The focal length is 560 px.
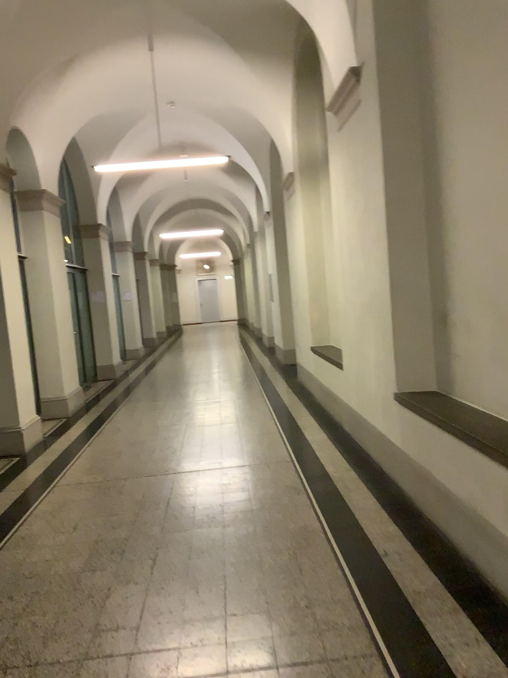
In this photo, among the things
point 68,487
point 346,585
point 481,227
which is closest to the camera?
point 346,585

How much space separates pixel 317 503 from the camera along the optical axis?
3.85 meters

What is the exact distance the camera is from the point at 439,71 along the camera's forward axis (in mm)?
3361

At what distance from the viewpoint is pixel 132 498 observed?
422 cm

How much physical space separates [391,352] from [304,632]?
2.05 metres

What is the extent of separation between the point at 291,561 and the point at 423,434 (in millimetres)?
1122

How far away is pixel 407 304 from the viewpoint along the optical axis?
12.7ft

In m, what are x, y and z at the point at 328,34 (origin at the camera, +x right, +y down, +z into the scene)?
(0.58, -2.27, 4.32)

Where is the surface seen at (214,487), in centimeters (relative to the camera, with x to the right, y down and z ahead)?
(-29, 119, 430)

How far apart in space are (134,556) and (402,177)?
9.57 feet

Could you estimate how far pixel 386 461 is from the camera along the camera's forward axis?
4352 mm

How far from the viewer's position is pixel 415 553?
9.93ft

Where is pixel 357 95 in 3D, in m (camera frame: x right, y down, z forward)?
(0.78, -1.76, 4.20)

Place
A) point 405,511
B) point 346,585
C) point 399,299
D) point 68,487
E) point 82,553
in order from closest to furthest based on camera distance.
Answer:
point 346,585, point 82,553, point 405,511, point 399,299, point 68,487

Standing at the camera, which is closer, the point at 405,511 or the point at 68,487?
the point at 405,511

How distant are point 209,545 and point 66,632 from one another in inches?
38.2

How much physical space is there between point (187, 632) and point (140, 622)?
0.85 feet

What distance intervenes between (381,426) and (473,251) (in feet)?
5.71

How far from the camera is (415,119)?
370 cm

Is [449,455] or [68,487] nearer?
[449,455]

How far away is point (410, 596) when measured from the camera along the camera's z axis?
8.61 feet

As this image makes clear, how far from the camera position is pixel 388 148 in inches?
148
